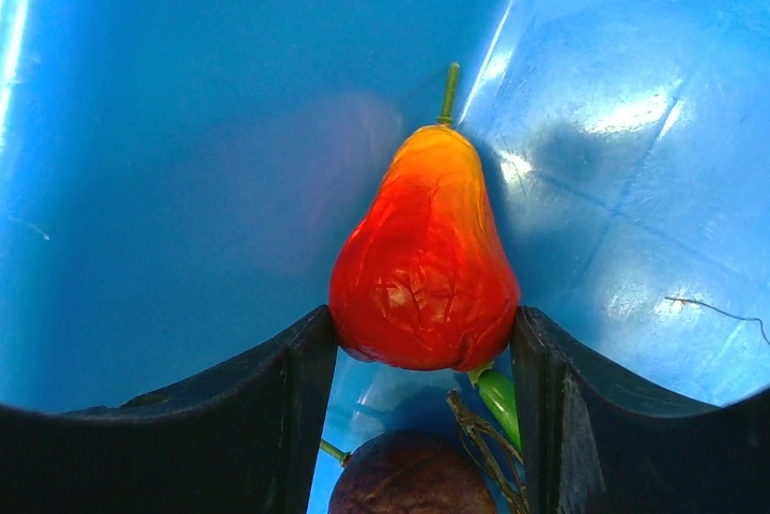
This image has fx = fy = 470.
the red fruit near column 424, row 257 grip opening (centimetres): 5.0
farther target (the dark round fruit near column 409, row 470, the red fruit near column 424, row 257): dark round fruit
